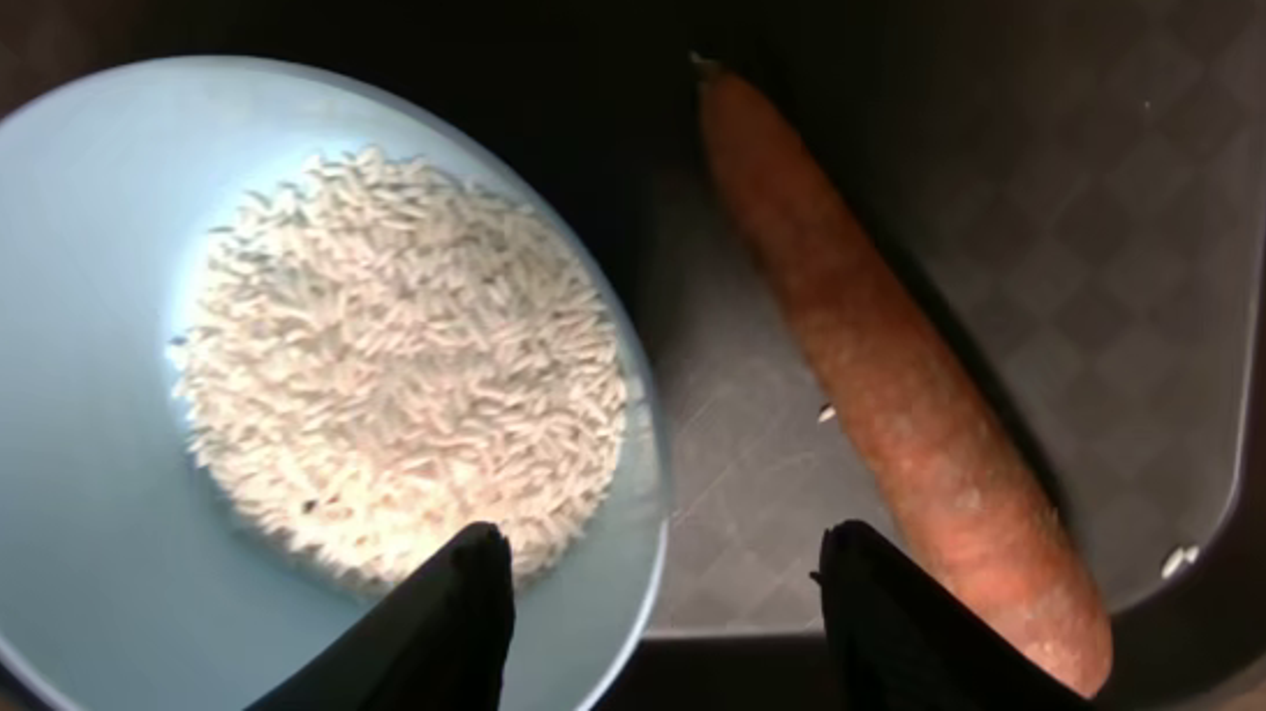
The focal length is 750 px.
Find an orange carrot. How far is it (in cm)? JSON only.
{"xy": [973, 512], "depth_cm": 12.5}
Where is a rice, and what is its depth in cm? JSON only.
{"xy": [403, 385], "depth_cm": 13.8}
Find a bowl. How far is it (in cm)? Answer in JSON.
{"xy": [140, 610], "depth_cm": 13.6}
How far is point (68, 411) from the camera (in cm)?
13.4
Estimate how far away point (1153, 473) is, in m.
0.148
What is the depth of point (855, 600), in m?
0.081
